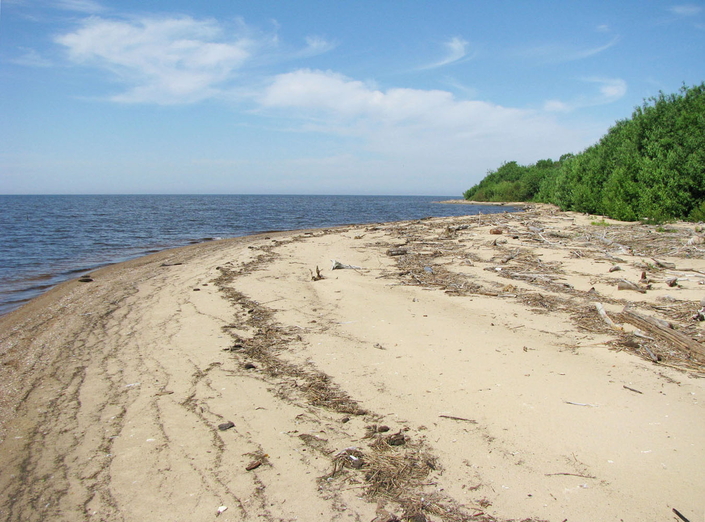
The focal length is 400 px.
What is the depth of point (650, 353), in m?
4.914
